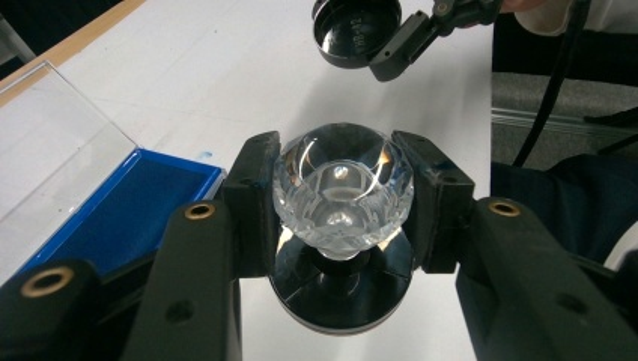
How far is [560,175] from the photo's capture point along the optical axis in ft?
1.10

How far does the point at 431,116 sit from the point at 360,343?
0.20m

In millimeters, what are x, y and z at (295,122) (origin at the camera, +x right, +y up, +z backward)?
(-22, 53, -299)

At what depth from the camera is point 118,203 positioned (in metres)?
0.24

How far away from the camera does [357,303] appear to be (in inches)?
3.93

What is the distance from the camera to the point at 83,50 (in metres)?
0.43

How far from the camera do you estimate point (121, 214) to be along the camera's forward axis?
232 mm

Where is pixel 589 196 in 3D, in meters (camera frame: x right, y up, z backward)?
(0.249, -0.014, -0.300)

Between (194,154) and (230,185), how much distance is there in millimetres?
226

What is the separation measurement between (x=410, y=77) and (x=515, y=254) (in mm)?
295

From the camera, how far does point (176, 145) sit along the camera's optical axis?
29.5 cm

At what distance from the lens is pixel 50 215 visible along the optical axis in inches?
10.11

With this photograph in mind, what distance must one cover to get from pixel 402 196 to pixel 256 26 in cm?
40.5

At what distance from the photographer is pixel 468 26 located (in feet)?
0.61

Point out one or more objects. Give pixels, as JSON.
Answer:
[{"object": "stamp", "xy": [342, 197]}]

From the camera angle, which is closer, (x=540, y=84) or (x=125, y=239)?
(x=125, y=239)

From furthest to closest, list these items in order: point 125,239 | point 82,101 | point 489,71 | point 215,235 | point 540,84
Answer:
point 540,84
point 82,101
point 489,71
point 125,239
point 215,235

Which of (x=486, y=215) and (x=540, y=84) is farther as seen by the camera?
(x=540, y=84)
